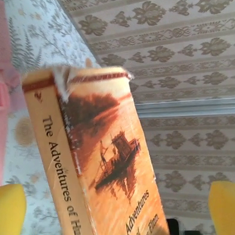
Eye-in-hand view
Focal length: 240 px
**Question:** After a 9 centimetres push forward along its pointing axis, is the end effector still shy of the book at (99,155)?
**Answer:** No.

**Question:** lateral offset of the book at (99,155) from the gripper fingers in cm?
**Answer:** The lateral shift required before the jaws line up with the book at (99,155) is 0.9 centimetres to the left.

